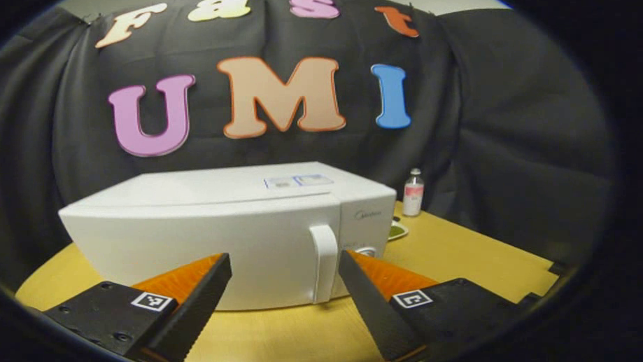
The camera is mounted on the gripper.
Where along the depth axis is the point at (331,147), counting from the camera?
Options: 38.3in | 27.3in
27.3in
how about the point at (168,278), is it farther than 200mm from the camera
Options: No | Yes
No
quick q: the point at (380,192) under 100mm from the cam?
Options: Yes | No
No
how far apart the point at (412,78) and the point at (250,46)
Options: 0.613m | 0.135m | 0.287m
0.613m
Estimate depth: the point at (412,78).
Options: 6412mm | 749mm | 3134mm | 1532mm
749mm
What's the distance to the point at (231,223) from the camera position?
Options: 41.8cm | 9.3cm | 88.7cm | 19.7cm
19.7cm
